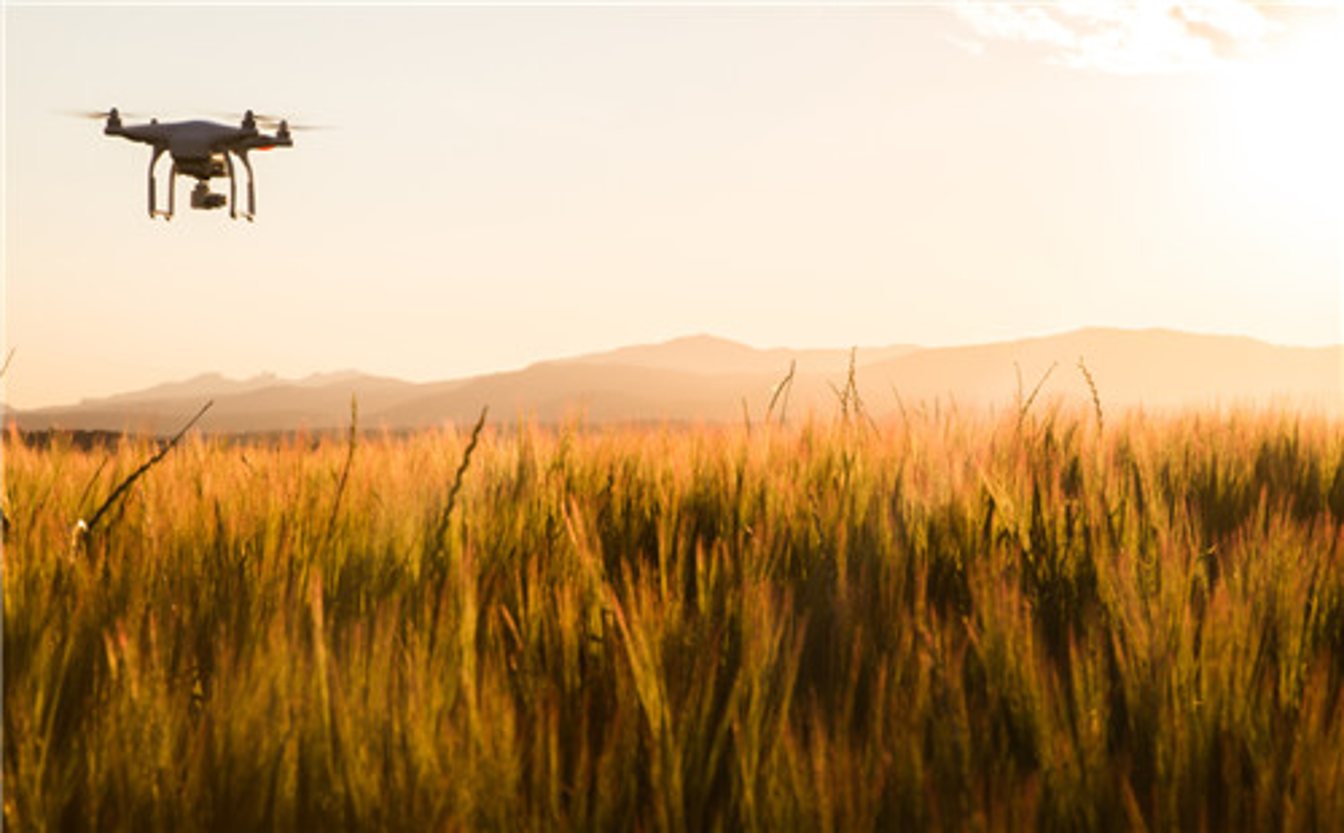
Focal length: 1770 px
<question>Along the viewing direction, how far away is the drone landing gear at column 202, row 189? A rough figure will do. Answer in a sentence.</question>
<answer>It's roughly 2.9 meters from the lens.</answer>
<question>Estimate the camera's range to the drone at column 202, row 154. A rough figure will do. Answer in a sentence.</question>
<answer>It's roughly 2.9 meters from the lens.</answer>
